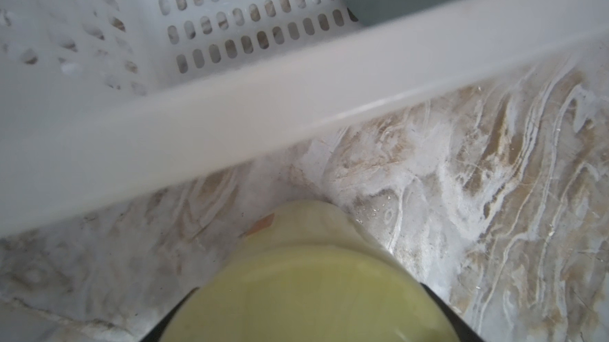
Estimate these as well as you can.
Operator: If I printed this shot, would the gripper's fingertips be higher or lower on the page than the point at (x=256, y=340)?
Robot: higher
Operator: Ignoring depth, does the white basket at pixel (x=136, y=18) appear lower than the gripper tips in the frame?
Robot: no
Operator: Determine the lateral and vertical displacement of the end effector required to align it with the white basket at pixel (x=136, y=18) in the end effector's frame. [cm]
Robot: 9.0 to the left, 9.8 up
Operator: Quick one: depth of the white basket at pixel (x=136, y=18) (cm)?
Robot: 12.0
